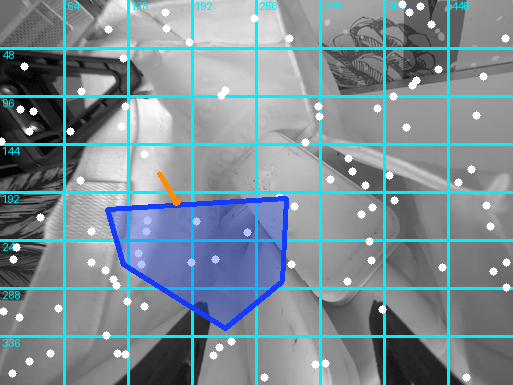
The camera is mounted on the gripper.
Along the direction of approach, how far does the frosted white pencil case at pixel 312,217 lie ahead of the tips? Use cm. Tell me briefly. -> 10.7 cm along the approach axis.
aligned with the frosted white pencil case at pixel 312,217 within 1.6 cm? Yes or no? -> no
